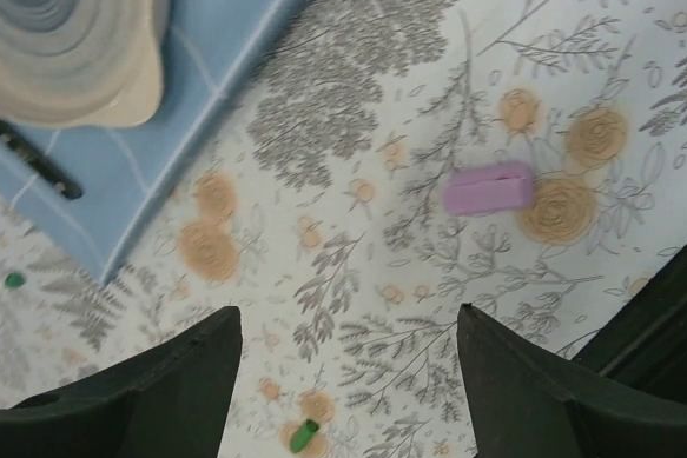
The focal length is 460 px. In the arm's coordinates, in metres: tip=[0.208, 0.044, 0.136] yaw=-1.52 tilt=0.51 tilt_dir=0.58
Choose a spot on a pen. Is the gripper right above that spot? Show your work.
Pen: at (27, 153)
Going straight down, the gripper lands at: (414, 199)
Offset right in the image ≈ -0.260 m
Offset up in the image ≈ 0.014 m
Image right, in the arm's axes = (cos(yaw), sin(yaw)) = (cos(-1.52), sin(-1.52)) = (0.051, -0.999)
Image up, in the arm's axes = (-sin(yaw), cos(yaw)) = (0.999, 0.051)
Move = offset right * image right + offset up * image up = -0.260 * (0.051, -0.999) + 0.014 * (0.999, 0.051) = (0.001, 0.260) m
New position = tip + move = (0.208, 0.044) + (0.001, 0.260) = (0.209, 0.304) m
Distance to move = sqrt(0.001^2 + 0.260^2) = 0.260 m
Lined up (within 0.02 m)? 0.260 >= 0.02, so no
